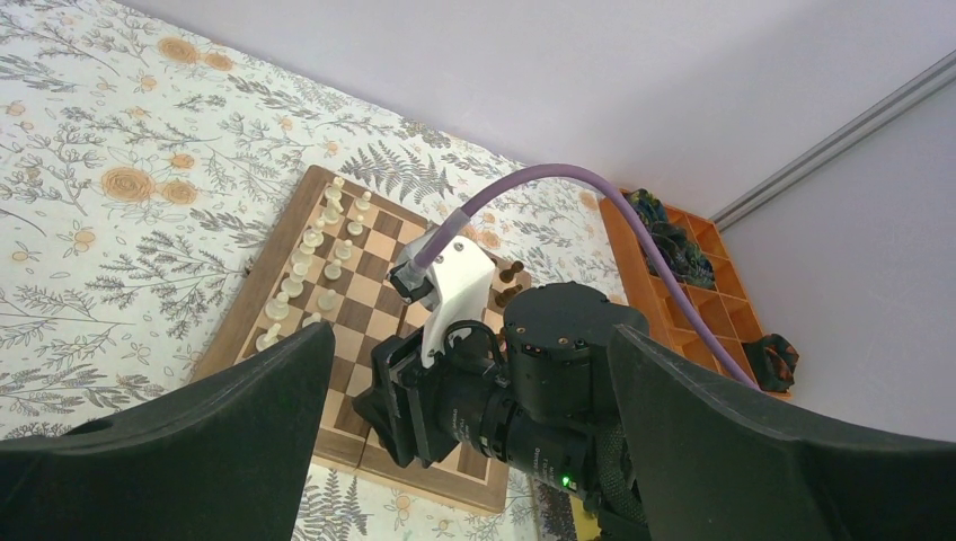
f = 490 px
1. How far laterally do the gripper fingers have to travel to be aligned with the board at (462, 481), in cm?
Left: 1.4 centimeters
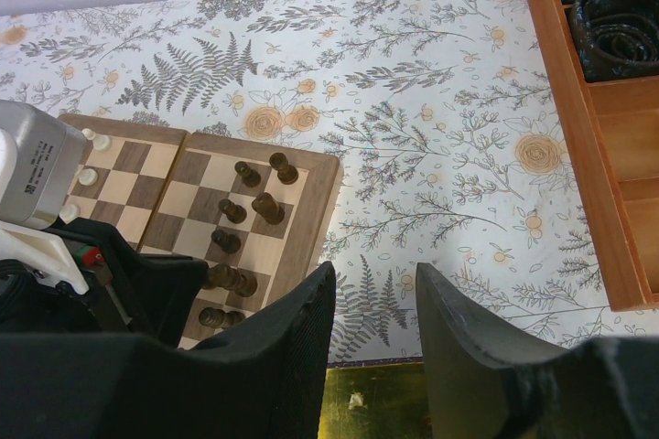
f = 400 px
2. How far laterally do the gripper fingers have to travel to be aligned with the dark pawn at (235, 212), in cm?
Left: 11.4 centimeters
